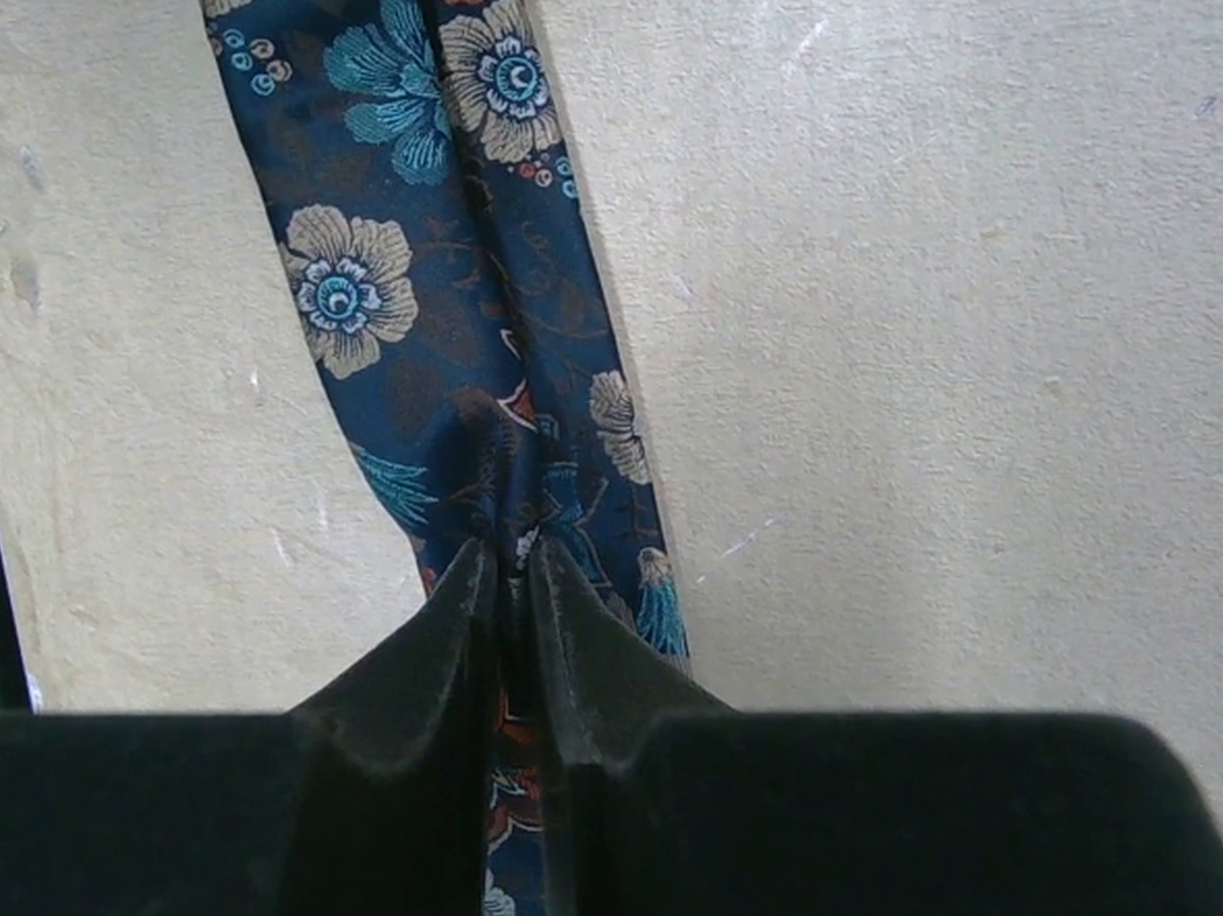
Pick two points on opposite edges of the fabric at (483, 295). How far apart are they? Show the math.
True size ≈ 4.6 cm
Opposite edges: (310, 345), (593, 264)
Size in the image = sqrt((593 - 310)^2 + (345 - 264)^2) = 294 px
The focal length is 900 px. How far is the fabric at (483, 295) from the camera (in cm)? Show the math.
Distance = focal length * true size / size in the image = 900 * 4.6 / 294 = 14.1 cm
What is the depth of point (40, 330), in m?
0.17
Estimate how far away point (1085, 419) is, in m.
0.13
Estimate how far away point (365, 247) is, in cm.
13.8
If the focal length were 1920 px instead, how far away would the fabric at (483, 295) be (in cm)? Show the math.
Distance = focal length * true size / size in the image = 1920 * 4.6 / 294 = 30.0 cm
